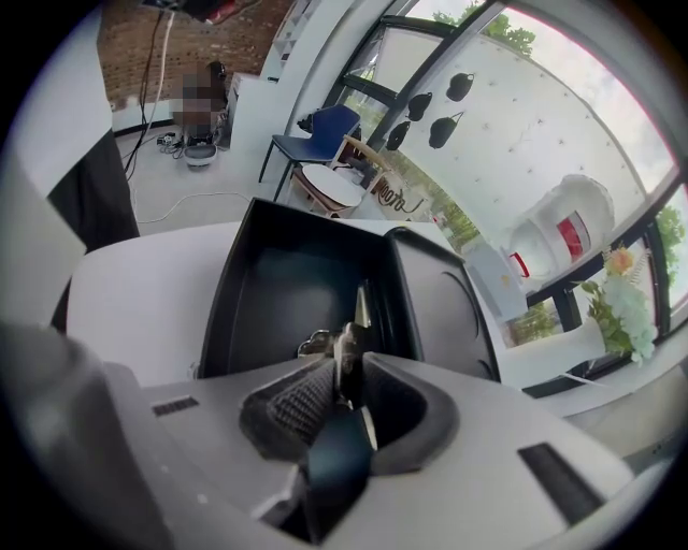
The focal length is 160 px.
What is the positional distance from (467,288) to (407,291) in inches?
4.93

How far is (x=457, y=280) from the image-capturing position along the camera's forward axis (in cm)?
18.0

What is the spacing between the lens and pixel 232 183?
3.537 feet

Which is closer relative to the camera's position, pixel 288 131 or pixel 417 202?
pixel 417 202

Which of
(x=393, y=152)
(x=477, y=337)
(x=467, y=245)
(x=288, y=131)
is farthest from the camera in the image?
(x=288, y=131)

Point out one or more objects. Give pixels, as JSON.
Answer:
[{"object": "open black box", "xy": [231, 290]}]

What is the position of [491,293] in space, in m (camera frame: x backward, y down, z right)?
(-0.491, 0.080, 0.539)

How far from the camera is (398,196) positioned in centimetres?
103.4

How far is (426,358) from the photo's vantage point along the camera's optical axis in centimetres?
9.8

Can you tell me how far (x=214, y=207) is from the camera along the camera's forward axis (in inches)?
35.90

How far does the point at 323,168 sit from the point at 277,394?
1.217m

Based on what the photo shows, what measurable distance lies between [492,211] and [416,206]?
0.535 meters

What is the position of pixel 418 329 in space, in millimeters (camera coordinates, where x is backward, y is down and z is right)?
(-107, 41, 50)

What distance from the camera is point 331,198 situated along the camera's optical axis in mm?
855

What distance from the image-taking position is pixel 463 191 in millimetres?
934

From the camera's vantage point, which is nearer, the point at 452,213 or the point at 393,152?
the point at 452,213

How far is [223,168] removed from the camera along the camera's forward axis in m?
1.094

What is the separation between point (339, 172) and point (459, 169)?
2.991 feet
